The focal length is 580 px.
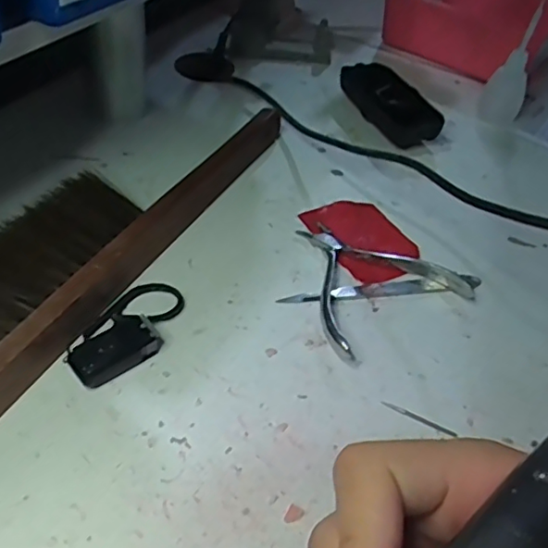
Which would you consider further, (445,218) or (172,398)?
(445,218)

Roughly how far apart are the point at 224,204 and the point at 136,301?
0.387ft

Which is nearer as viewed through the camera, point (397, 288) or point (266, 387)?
point (266, 387)

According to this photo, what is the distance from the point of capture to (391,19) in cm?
66.1

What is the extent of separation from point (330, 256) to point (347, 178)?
10.7 cm

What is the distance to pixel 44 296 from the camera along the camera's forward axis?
0.315 m

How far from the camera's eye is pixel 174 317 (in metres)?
0.343

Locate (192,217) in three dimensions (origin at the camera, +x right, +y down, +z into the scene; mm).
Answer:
(-58, -41, 412)

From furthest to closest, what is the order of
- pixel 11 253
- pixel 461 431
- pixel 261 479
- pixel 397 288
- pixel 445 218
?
pixel 445 218 > pixel 397 288 > pixel 11 253 > pixel 461 431 > pixel 261 479

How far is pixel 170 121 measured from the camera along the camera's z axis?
50.9 centimetres

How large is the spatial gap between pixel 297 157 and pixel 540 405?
0.264 m

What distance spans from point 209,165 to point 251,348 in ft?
0.520

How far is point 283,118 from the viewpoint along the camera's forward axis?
50.6 cm

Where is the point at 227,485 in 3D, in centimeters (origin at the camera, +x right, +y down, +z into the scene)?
(-2.2, 10.1, 27.6)

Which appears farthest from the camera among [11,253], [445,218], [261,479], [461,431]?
[445,218]

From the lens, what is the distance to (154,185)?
0.429 m

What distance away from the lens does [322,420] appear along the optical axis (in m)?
0.306

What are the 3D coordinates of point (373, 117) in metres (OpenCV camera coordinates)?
(0.090, -0.141, 0.521)

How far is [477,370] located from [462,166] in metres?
0.229

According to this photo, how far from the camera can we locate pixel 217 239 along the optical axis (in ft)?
1.313

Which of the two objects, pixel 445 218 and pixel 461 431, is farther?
pixel 445 218

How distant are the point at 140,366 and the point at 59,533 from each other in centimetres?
9.3

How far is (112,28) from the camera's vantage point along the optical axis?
1.441 feet
